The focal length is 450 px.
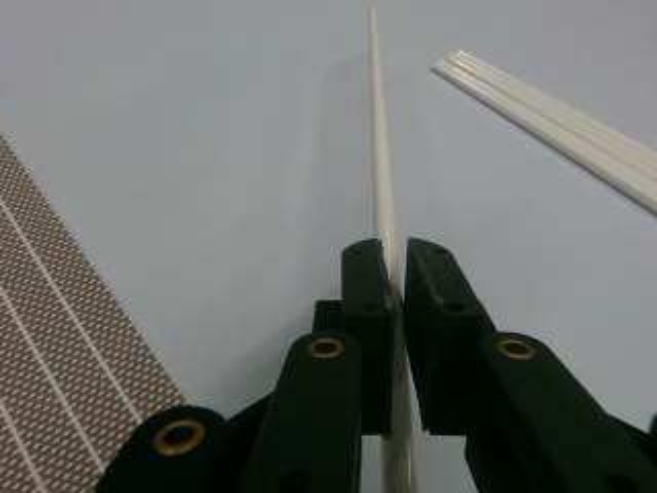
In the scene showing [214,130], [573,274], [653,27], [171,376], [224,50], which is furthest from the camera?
[653,27]

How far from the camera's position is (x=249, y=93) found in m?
0.209

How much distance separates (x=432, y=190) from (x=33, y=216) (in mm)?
148

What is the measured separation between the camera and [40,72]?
0.214 meters

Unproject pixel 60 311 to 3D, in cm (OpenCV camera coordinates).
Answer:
(-8.3, 2.0, 14.3)

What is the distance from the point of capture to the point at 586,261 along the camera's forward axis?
0.158m

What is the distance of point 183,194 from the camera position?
6.79 inches

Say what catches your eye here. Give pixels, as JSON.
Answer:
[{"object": "chopstick", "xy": [380, 155]}]

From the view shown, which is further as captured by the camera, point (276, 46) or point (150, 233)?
point (276, 46)

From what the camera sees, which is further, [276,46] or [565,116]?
[276,46]

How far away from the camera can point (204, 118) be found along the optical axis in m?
0.198

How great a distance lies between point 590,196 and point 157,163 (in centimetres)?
17.6

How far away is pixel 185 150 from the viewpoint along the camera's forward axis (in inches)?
7.32

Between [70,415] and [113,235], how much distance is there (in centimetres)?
6.2

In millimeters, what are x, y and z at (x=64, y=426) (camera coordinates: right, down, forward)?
(-71, 48, 123)

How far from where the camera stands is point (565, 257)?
159 millimetres

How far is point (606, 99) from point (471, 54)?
0.072 metres

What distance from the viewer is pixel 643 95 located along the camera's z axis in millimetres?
217
